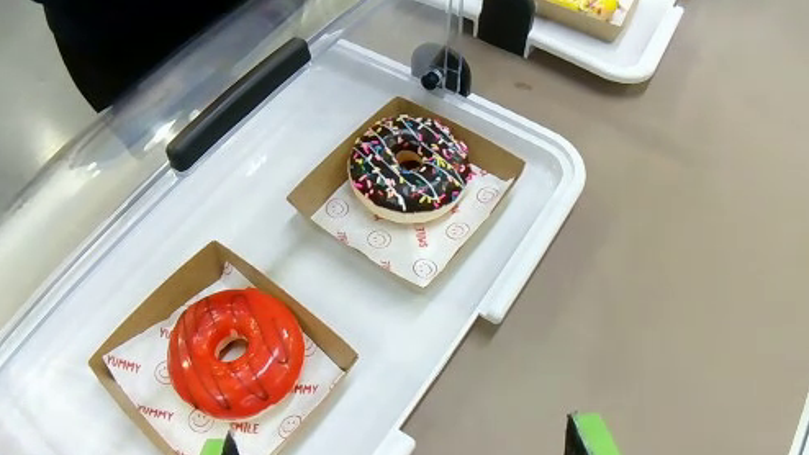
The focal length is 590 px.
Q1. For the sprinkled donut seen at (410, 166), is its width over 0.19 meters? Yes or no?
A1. No

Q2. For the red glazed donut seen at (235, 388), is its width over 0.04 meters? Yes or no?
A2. Yes

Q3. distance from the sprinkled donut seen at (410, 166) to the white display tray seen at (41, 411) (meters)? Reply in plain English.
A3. Straight-line distance, the sprinkled donut seen at (410, 166) to the white display tray seen at (41, 411): 0.340 meters.

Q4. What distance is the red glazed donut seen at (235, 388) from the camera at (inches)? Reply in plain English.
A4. The red glazed donut seen at (235, 388) sits 14.1 inches from the camera.

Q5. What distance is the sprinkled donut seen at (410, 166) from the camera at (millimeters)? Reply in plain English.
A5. The distance between the lens and the sprinkled donut seen at (410, 166) is 463 millimeters.

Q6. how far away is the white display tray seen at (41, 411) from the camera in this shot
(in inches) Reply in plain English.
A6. The estimated depth of the white display tray seen at (41, 411) from the camera is 14.8 inches.

